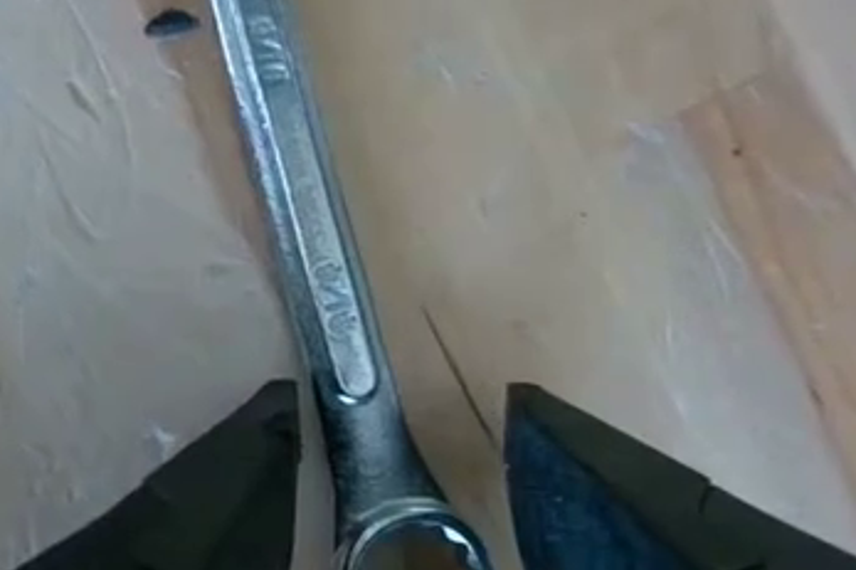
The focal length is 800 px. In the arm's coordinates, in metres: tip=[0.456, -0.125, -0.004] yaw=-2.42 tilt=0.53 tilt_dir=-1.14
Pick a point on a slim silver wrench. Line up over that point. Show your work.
Slim silver wrench: pixel (294, 203)
Spot straight below the gripper: (412, 422)
Error right in the picture ≈ -0.017 m
Error up in the picture ≈ 0.029 m
Picture right, in the arm's axes = (cos(yaw), sin(yaw)) = (cos(-2.42), sin(-2.42)) = (-0.751, -0.661)
Picture up, in the arm's axes = (-sin(yaw), cos(yaw)) = (0.661, -0.751)
Move = error right × picture right + error up × picture up = -0.017 × (-0.751, -0.661) + 0.029 × (0.661, -0.751) = (0.032, -0.011) m
Target = tip + move = (0.456, -0.125) + (0.032, -0.011) = (0.488, -0.136) m
Length of the move = √(0.032² + (-0.011)²) = 0.034 m
Lined up already (within 0.02 m)? 0.034 ≥ 0.02, so no
